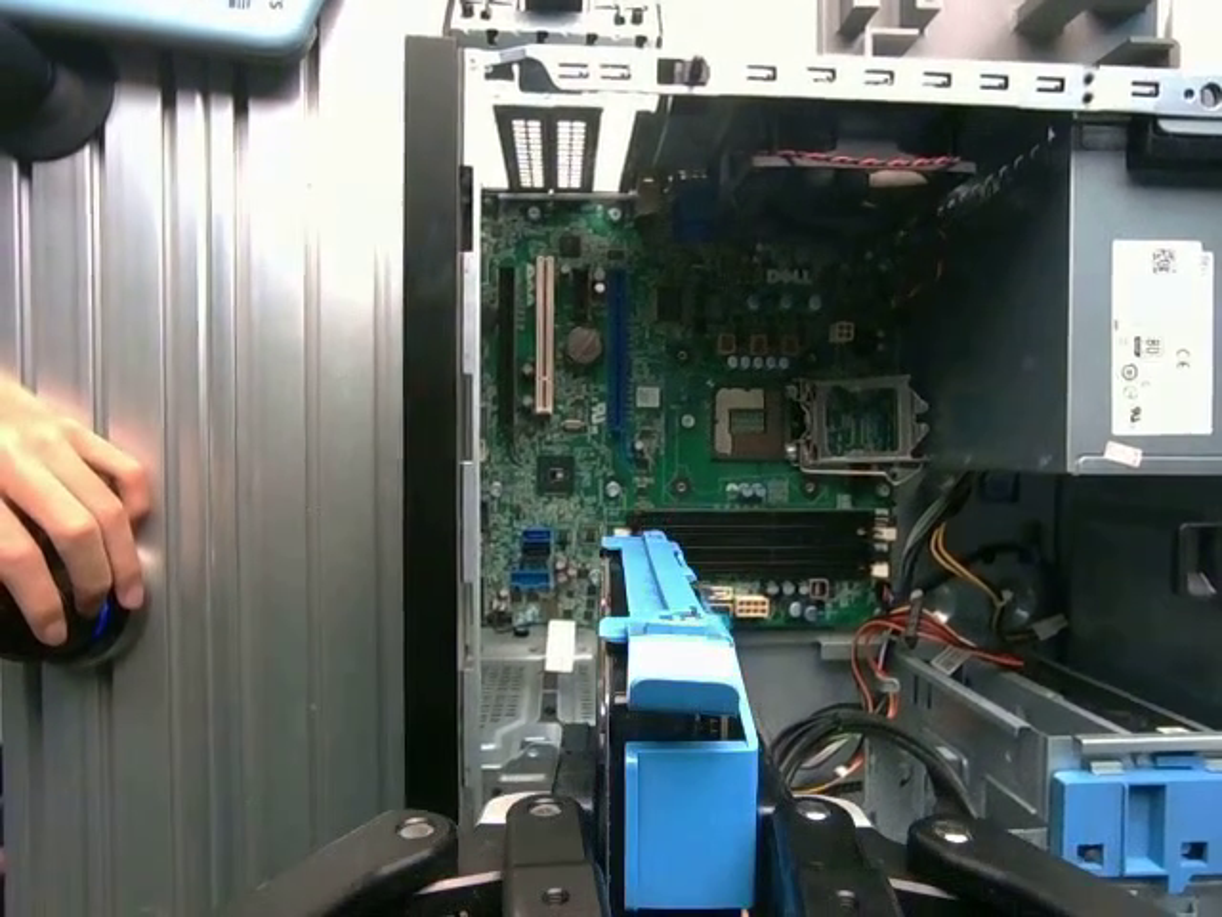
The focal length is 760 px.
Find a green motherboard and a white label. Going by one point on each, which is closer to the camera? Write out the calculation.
Green motherboard: pixel (726, 402), depth: about 42.9 cm
White label: pixel (1161, 342), depth: about 30.0 cm
Comparison: 30.0 < 42.9
Closer: white label
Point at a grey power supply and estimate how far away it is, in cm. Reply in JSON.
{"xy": [1024, 325], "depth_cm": 32.8}
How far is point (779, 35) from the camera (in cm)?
44.1
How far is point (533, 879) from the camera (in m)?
0.089
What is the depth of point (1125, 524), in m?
0.399
